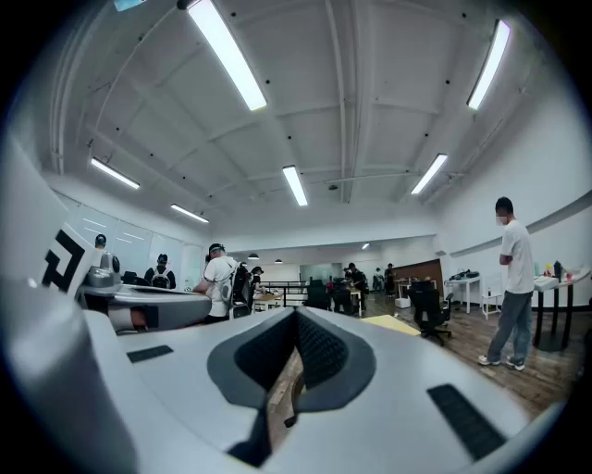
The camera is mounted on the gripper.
* **depth at the spot at (x=312, y=170):** 3.06 m
* **nearer of the spot at (x=231, y=135) and the spot at (x=188, y=172):** the spot at (x=231, y=135)
* **the spot at (x=312, y=170)–the spot at (x=213, y=147) distance:** 2.24 m
